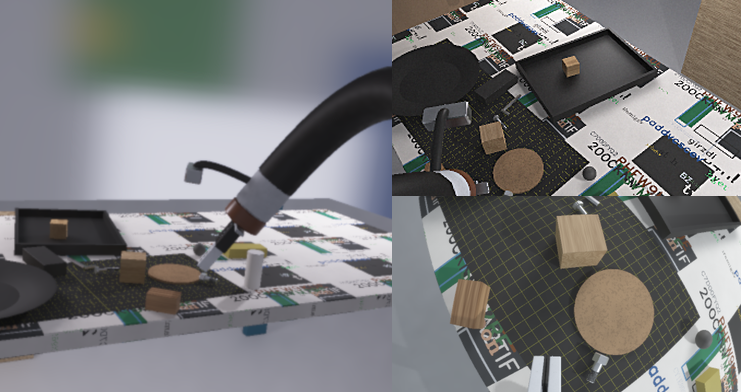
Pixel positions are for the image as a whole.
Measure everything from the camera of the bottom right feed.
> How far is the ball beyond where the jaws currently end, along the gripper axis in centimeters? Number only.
3.5
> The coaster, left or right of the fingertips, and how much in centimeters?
right: 7.2
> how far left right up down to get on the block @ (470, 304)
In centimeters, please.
left: 8.2; up: 3.6
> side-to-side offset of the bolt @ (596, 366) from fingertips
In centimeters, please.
right: 5.0
